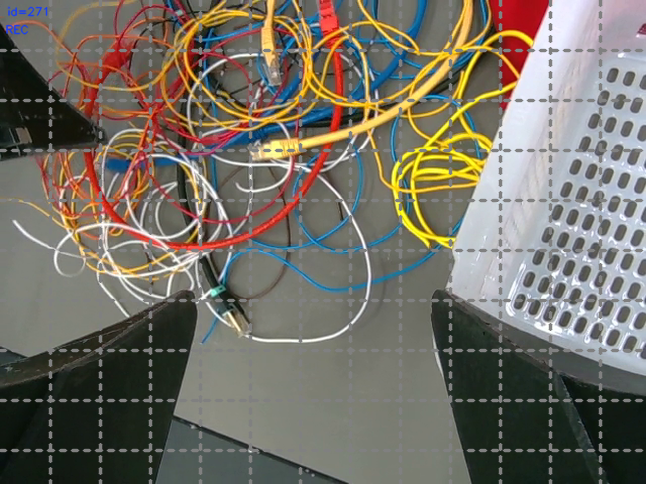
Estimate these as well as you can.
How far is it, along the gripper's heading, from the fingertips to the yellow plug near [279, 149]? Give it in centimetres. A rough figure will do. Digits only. 16
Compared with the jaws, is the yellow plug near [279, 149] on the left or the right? left
